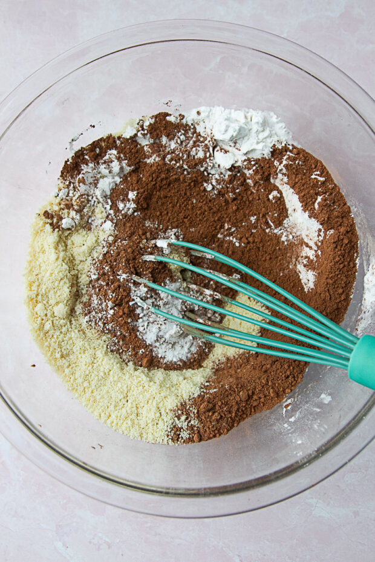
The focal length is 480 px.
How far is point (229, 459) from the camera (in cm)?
27.1
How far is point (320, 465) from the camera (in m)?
0.265
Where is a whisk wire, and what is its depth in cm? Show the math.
Location: (259, 297)
Edge pixels: (145, 255), (352, 342)
Size in pixels = √((352 - 145)² + (342 - 255)²) = 225 px
True size ≈ 11.7 cm
Depth = focal length × true size / size in pixels = 480 × 11.7 / 225 = 25.0 cm
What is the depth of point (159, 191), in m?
0.274
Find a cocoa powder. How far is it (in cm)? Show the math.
Location: (221, 234)
Edge pixels: (150, 122), (283, 396)
Size in pixels = √((283 - 150)² + (396 - 122)²) = 305 px
True size ≈ 17.3 cm
Depth = focal length × true size / size in pixels = 480 × 17.3 / 305 = 27.2 cm
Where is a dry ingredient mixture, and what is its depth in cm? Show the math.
Location: (204, 208)
Edge pixels: (81, 399), (284, 126)
Size in pixels = √((284 - 81)² + (399 - 126)²) = 340 px
True size ≈ 19.3 cm
Depth = focal length × true size / size in pixels = 480 × 19.3 / 340 = 27.2 cm
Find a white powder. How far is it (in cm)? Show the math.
Location: (299, 229)
Edge pixels: (284, 156), (313, 287)
Size in pixels = √((313 - 284)² + (287 - 156)²) = 134 px
True size ≈ 7.7 cm
Depth = focal length × true size / size in pixels = 480 × 7.7 / 134 = 27.6 cm
